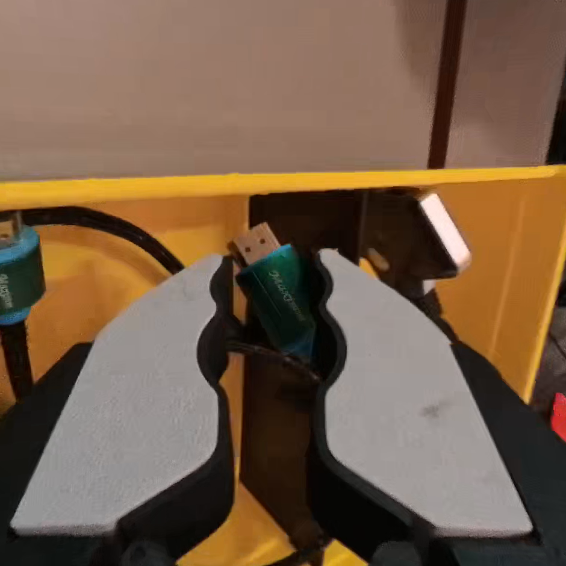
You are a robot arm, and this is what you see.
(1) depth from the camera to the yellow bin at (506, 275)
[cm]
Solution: The depth is 28.2 centimeters.
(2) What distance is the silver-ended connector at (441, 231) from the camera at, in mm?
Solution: Somewhere near 199 millimeters.
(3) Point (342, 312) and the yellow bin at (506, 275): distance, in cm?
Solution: Roughly 21.3 centimeters.
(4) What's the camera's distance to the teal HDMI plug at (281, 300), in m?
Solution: Somewhere near 0.130 meters.
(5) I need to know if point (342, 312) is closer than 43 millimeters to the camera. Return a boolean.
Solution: false
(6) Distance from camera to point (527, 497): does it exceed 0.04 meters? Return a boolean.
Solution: true
